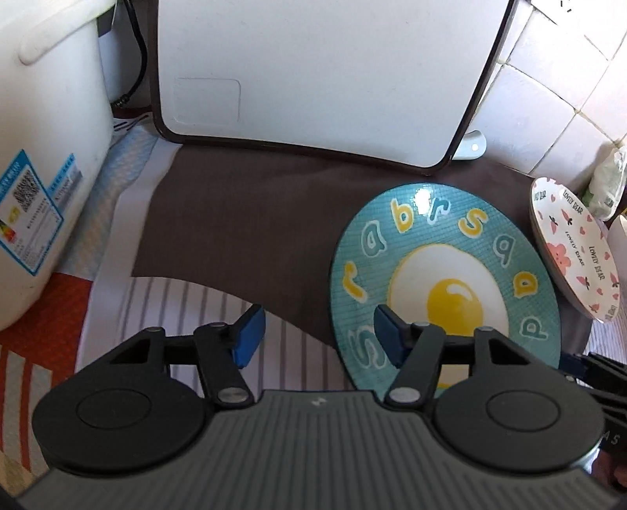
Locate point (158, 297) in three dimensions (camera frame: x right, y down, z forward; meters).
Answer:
(-0.099, 0.033, 0.163)

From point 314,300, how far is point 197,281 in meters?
0.075

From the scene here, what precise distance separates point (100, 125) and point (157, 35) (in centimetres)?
8.2

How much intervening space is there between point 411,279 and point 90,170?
0.248 meters

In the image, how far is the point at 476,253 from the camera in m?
0.220

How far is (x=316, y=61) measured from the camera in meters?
0.186

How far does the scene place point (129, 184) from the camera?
19.8cm

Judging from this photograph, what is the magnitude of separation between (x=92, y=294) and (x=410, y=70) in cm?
28.0

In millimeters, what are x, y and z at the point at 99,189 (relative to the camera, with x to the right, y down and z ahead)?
(-178, -45, 190)

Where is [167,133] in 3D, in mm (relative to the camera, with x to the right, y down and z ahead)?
(-131, -97, 223)

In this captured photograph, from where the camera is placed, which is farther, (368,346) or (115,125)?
(115,125)

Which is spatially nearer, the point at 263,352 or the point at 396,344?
the point at 396,344

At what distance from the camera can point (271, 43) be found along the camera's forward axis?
0.569 feet

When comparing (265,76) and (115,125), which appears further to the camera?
(115,125)

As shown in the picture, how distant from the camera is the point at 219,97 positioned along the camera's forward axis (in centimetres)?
20.5

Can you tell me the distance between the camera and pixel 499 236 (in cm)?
21.7

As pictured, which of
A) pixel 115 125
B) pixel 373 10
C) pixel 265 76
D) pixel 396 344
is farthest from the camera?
pixel 115 125

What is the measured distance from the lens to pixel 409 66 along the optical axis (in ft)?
0.611

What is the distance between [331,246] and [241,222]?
65mm

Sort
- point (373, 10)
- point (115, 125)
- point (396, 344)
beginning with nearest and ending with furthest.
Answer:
1. point (396, 344)
2. point (373, 10)
3. point (115, 125)

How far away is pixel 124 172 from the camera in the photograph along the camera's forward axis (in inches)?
7.99

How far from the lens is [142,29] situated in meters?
0.166

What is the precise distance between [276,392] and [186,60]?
0.744ft
